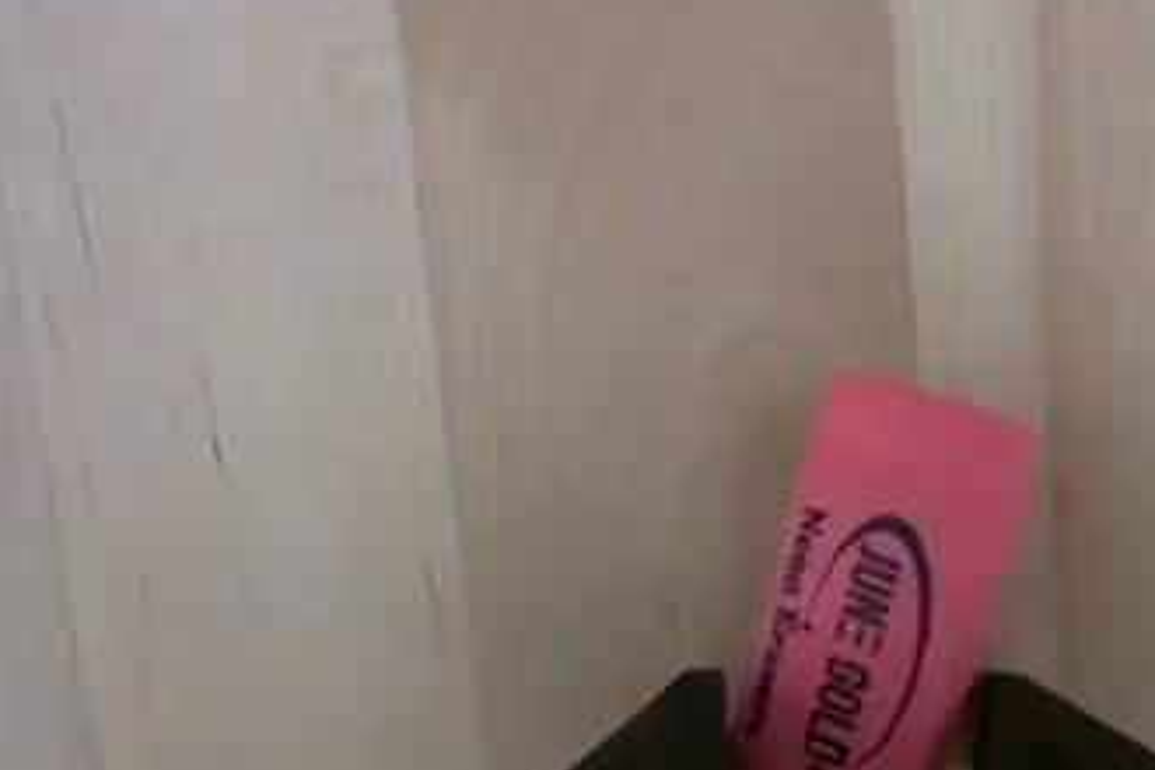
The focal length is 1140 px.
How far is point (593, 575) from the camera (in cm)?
10.2
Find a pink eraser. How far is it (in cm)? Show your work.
Location: (911, 509)
Opposite edges: (764, 622), (971, 688)
Apparent size = sqrt((971 - 764)^2 + (688 - 622)^2) = 217 px
Actual size: about 1.8 cm
Distance = focal length * actual size / apparent size = 1140 * 1.8 / 217 = 9.5 cm
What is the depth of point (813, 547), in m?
0.094
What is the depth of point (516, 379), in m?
0.101
